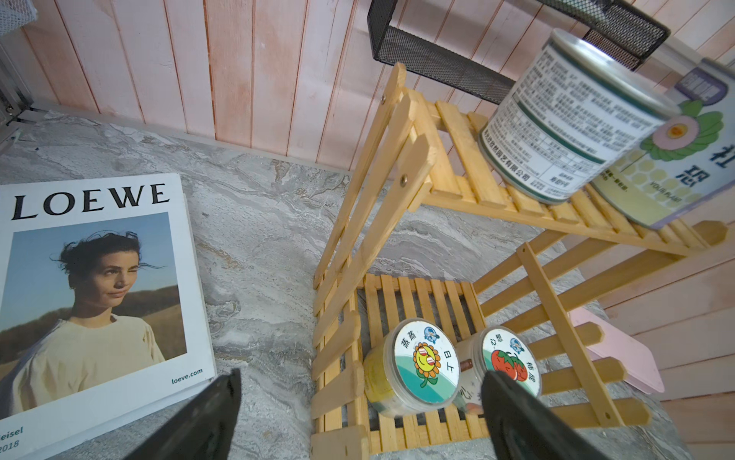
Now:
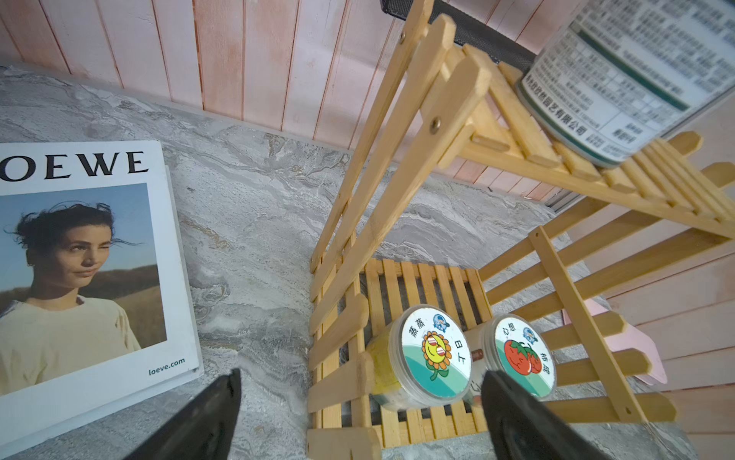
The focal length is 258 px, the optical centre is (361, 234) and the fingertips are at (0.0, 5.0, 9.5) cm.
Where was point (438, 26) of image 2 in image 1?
[407, 101]
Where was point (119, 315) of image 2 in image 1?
[146, 331]
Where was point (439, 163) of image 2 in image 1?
[408, 208]
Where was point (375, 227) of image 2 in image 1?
[364, 254]
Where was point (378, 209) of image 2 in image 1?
[366, 240]
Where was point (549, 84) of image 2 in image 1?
[499, 140]
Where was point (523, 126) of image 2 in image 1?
[477, 175]
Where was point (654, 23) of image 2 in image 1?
[566, 103]
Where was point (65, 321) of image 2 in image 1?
[101, 337]
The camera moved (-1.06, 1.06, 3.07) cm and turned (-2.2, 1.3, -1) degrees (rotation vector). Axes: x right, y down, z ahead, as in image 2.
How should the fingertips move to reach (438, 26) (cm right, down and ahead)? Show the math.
Same point in image 1: (407, 101)
Lens distortion: small
With the camera's turn undone = (407, 101) rotated by (2.2, -1.3, 1) degrees = (404, 90)
Parallax in y = 90 - 26 = 64 px
Pixels from centre = 90 - 234 = -144 px
Depth = (focal length × move down - pixels from centre × move ahead) / parallax = (258 × 1.06 - (-144) × 3.07) / 64 = (273.48 - (-442.08)) / 64 = 715.56 / 64 = 11.2 cm
Right of the camera ≈ 3.4 cm
Down from the camera ≈ -8.5 cm
Offset = (right, down, depth) - fingertips = (3.4, -8.5, 11.2) - (0.0, 5.0, 9.5) = (3.4, -13.5, 1.7) cm
Between the fingers? no
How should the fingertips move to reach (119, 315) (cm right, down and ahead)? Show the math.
Same point in image 1: (146, 331)
Lens distortion: small
With the camera's turn undone = (146, 331) rotated by (2.2, -1.3, 1) degrees = (137, 318)
Parallax in x = 137 - 119 = 18 px
Pixels from centre = 137 - 361 = -224 px
Depth = (focal length × move right - pixels from centre × move ahead) / parallax = (258 × (-1.06) - (-224) × 3.07) / 18 = (-273.48 - (-687.68)) / 18 = 414.2 / 18 = 23.0 cm
Right of the camera ≈ -21.6 cm
Down from the camera ≈ 6.8 cm
Offset = (right, down, depth) - fingertips = (-21.6, 6.8, 23.0) - (0.0, 5.0, 9.5) = (-21.6, 1.8, 13.5) cm
Between the fingers? no
